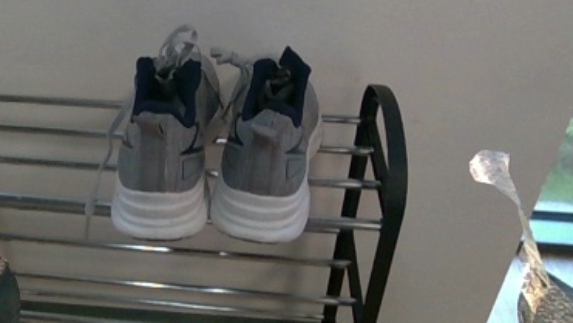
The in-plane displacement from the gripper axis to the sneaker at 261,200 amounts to 3.5 cm right and 20.8 cm down.
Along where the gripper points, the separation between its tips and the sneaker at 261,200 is 33.0 cm.
